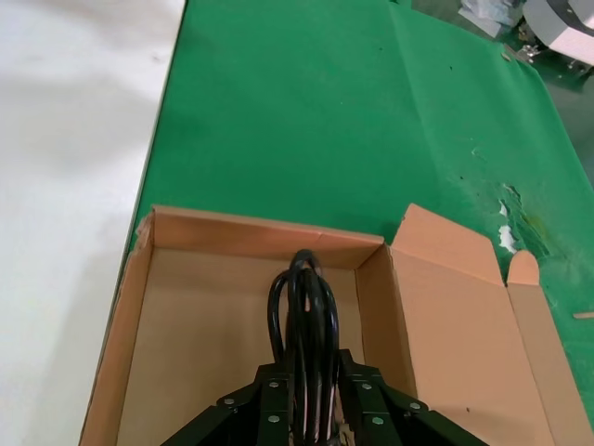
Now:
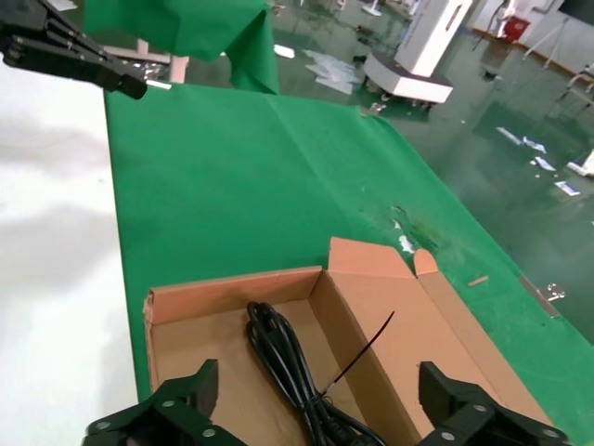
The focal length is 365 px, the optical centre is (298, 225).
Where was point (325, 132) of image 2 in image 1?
[449, 67]
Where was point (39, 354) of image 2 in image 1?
[16, 243]
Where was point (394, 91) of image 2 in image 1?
[552, 44]
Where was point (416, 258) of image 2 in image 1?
[514, 261]
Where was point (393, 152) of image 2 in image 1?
[531, 115]
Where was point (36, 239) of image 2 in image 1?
[60, 107]
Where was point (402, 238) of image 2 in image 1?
[504, 229]
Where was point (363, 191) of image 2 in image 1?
[473, 155]
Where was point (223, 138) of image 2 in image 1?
[318, 43]
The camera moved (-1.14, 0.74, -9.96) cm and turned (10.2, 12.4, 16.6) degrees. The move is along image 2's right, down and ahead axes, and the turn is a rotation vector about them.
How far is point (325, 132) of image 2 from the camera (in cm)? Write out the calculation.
Same point in image 1: (449, 67)
Lens distortion: small
Without the rotation = (449, 67) rotated by (-10.2, -12.4, -16.6) degrees = (321, 123)
Shift in y = 123 - 132 = -9 px, too small to triangulate
Estimated depth ~ 72.2 cm
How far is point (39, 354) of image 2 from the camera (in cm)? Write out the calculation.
Same point in image 1: (16, 243)
Lens distortion: small
Without the rotation = (16, 243) rotated by (-10.2, -12.4, -16.6) degrees = (-124, 440)
Shift in x = -124 - 39 = -163 px
Pixels from centre = -124 - 298 = -422 px
Depth = (focal length * move right - pixels from centre * move ahead) / shift = (365 * (-1.14) - (-422) * (-9.96)) / (-163) = (-416.1 - 4203.12) / (-163) = -4619.22 / (-163) = 28.3 cm
